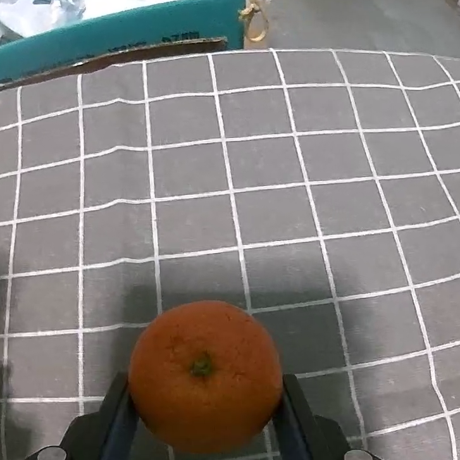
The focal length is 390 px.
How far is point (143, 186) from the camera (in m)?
0.199
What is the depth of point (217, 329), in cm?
9.8
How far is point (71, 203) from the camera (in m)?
0.198
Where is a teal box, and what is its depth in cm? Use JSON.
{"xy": [205, 16], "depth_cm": 31.2}
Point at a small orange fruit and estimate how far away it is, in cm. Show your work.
Pixel: (205, 364)
Edges: (129, 379), (280, 373)
Size in the image = √((280 − 129)² + (379 − 373)²) = 151 px
True size ≈ 3.9 cm
Depth = focal length × true size ÷ size in the image = 390 × 3.9 ÷ 151 = 10.1 cm
